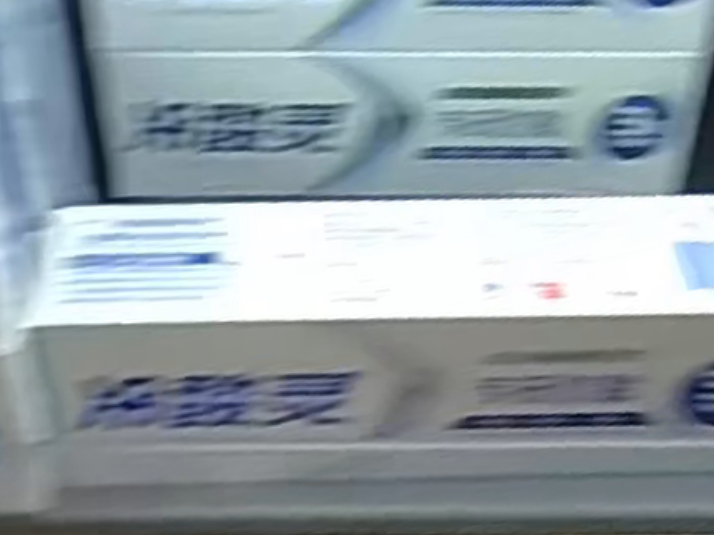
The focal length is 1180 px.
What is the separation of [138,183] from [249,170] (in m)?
0.038

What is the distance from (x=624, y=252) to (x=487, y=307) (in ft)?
0.128

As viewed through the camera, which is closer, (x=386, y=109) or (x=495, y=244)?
(x=495, y=244)

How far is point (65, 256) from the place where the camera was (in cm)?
29.5

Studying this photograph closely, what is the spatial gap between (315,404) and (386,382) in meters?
0.020

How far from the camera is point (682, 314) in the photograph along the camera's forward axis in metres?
0.285

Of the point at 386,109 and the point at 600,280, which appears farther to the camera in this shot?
the point at 386,109

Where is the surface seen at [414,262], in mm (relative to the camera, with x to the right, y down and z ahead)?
(14, -1, 293)

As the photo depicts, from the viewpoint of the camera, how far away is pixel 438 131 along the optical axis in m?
0.386

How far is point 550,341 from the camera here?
0.288 m

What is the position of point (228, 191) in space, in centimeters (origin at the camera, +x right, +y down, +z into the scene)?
(-4.4, -2.6, 40.0)

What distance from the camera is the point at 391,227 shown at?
12.03 inches

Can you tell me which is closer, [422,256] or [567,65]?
[422,256]

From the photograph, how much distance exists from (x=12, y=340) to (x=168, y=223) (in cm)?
5.0

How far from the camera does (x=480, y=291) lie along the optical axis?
0.288 metres

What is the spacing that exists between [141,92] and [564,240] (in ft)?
0.497

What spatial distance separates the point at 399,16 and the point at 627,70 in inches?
2.93

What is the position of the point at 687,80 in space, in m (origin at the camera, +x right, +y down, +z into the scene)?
(0.105, -0.060, 0.373)

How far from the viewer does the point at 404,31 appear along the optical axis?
360 mm

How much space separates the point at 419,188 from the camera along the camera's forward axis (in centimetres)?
39.9

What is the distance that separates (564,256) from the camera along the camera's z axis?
295 mm
